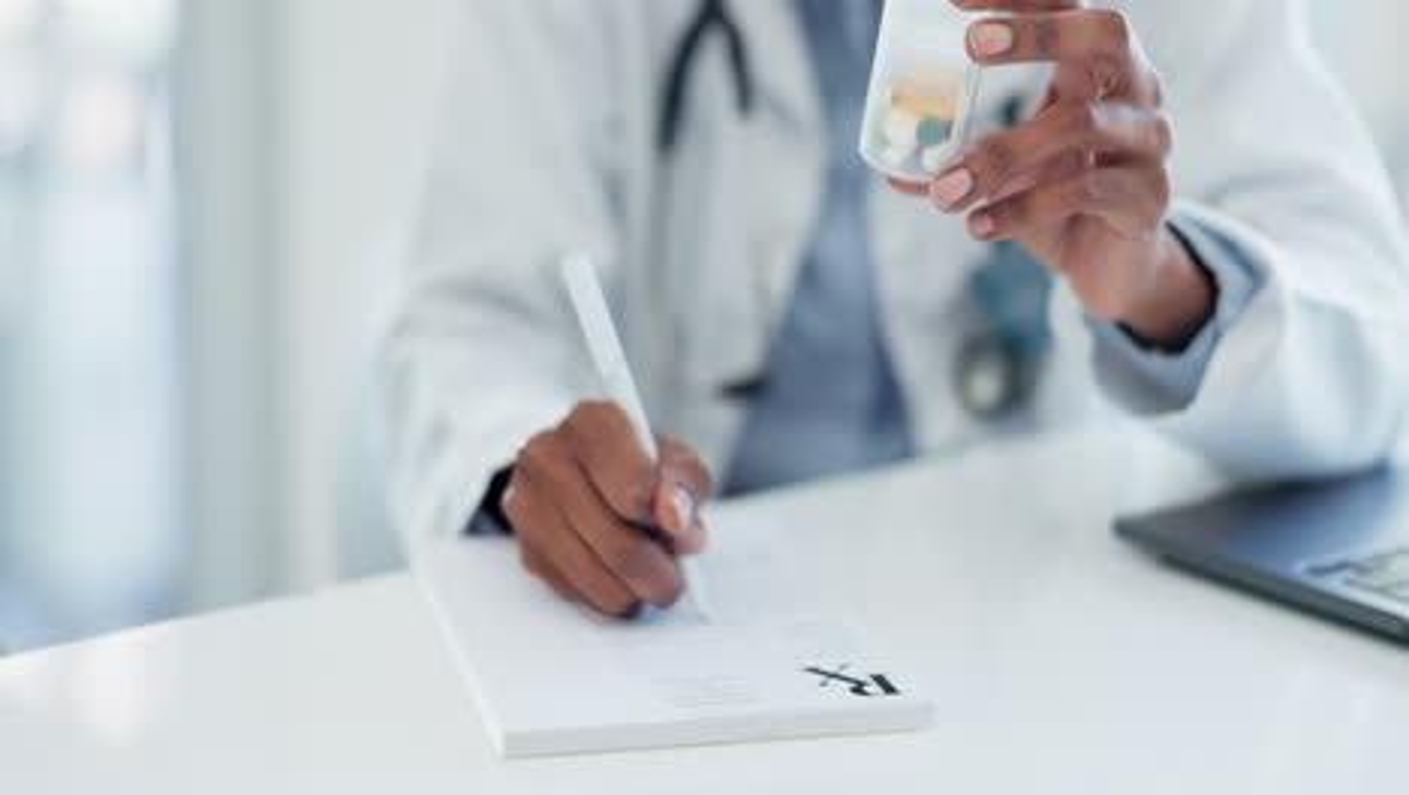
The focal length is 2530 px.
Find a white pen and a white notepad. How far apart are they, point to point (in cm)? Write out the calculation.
White pen: pixel (621, 383), depth ≈ 86.3 cm
White notepad: pixel (657, 657), depth ≈ 82.4 cm
Gap in the image plane ≈ 9.1 cm
Depth gap = 86.3 - 82.4 = 3.9 cm
Straight-line distance = sqrt(gap in the image plane^2 + depth gap^2) = sqrt(9.1^2 + 3.9^2) = 9.9 cm
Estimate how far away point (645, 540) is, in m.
0.866
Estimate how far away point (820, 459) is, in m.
1.272
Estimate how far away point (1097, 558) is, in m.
0.958
